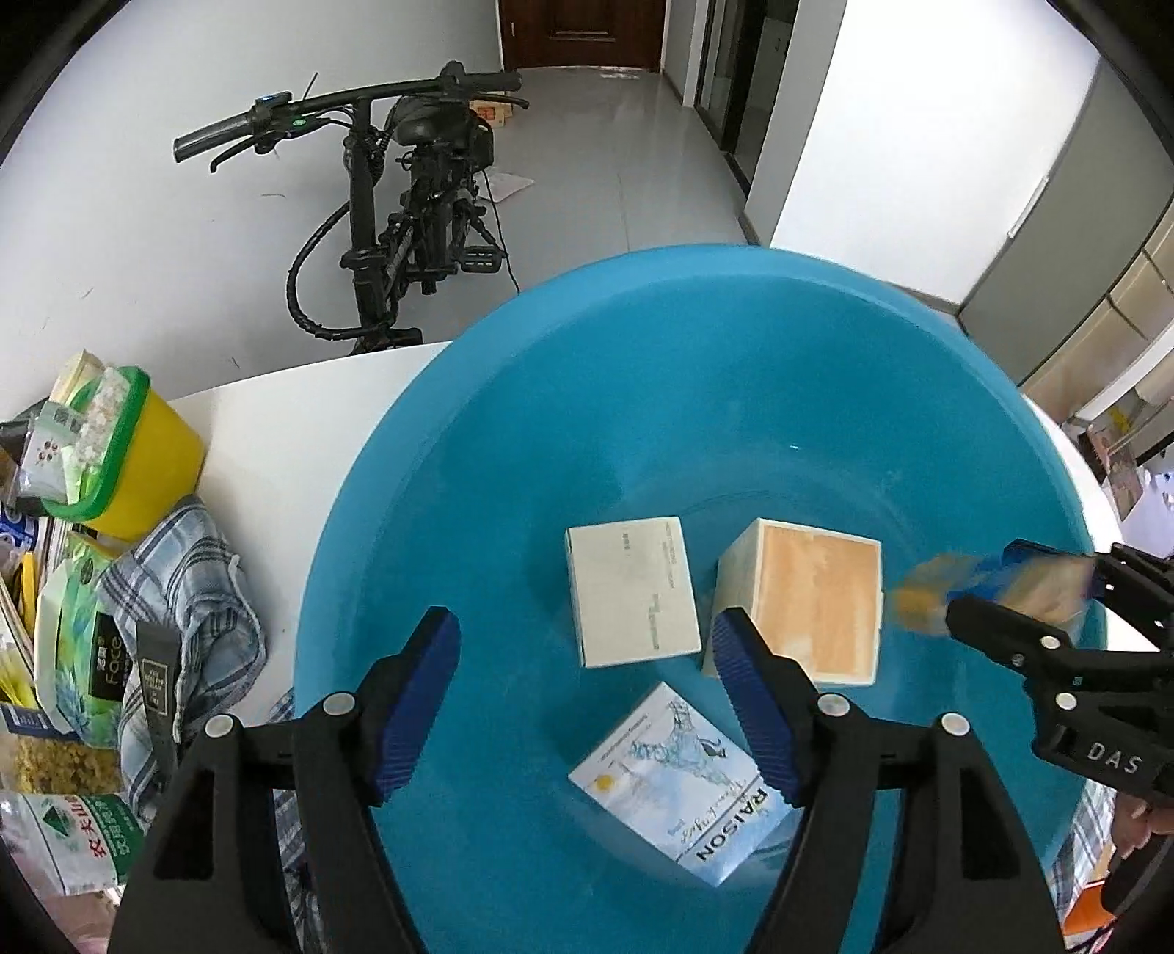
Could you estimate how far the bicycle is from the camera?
The z-distance from the camera to the bicycle is 92.2 cm.

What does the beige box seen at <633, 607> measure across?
The beige box seen at <633, 607> has a width of 4.2 cm.

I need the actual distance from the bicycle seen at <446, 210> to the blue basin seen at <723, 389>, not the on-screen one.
The actual distance between the bicycle seen at <446, 210> and the blue basin seen at <723, 389> is close to 105.7 cm.

